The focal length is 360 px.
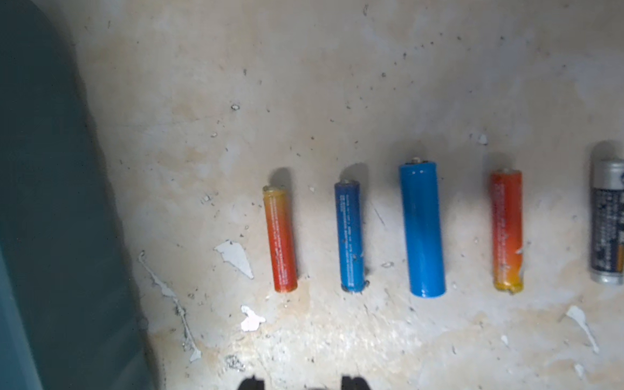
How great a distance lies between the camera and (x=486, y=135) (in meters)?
0.145

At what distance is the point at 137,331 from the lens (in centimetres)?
16.8

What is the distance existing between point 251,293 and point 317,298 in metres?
0.031

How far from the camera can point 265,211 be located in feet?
0.494

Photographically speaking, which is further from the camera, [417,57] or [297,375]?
[297,375]

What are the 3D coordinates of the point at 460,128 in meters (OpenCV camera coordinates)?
(0.057, -0.024, 0.146)

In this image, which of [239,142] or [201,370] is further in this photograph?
[201,370]

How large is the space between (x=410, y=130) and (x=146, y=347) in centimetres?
15.9

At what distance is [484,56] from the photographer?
141mm

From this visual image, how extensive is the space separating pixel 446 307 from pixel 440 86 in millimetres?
84

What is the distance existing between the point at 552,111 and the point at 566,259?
0.176 feet

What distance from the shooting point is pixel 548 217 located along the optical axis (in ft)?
0.483

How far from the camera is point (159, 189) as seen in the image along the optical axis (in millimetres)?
164

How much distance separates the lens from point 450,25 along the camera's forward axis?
5.54 inches

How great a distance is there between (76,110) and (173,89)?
0.045 m

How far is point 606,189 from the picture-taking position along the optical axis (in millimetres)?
137

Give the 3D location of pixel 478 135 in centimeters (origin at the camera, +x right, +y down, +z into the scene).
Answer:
(6.4, -2.1, 14.5)

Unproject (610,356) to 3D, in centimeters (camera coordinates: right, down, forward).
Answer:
(11.7, 6.0, 15.3)

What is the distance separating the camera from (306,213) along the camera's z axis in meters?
0.158

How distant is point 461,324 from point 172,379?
0.140 m
